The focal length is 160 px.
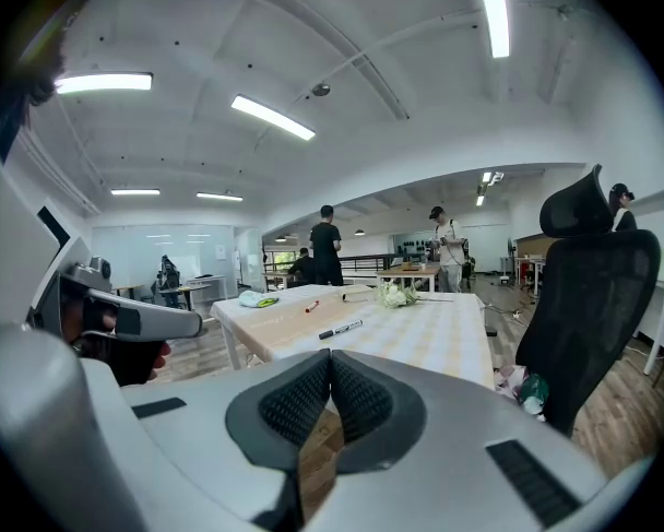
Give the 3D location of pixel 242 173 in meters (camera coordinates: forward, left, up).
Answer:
(4.195, 2.640, 2.781)

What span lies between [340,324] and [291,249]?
562.1 centimetres

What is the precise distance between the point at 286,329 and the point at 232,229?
569.7 centimetres

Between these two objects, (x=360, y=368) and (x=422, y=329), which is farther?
(x=422, y=329)

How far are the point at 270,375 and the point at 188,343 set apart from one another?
111.65 inches

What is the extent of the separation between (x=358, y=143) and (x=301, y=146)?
1.406 metres

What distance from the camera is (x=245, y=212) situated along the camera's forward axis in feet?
17.131

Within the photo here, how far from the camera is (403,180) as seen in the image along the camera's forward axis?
8.396 ft

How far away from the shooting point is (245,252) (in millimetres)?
5438

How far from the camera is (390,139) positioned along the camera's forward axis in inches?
101.29

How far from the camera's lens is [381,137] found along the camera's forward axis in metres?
2.667

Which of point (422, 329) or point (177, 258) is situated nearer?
point (422, 329)

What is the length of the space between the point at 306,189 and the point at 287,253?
2.481 meters

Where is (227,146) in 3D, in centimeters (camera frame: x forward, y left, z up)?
(303.5, 246.3, 284.4)

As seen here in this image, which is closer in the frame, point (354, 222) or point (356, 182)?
point (356, 182)

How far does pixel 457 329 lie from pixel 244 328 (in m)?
0.661

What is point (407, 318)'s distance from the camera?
1.657ft

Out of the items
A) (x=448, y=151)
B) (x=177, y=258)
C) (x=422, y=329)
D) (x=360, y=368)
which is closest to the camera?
(x=360, y=368)

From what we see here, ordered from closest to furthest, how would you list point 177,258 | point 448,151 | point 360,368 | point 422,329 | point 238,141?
1. point 360,368
2. point 422,329
3. point 448,151
4. point 238,141
5. point 177,258

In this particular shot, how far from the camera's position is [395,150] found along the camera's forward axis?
2554 mm

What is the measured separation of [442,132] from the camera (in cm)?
197.5

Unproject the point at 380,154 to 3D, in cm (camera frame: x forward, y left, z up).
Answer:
(275.4, -92.9, 213.6)

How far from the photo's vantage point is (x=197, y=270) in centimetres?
410.5
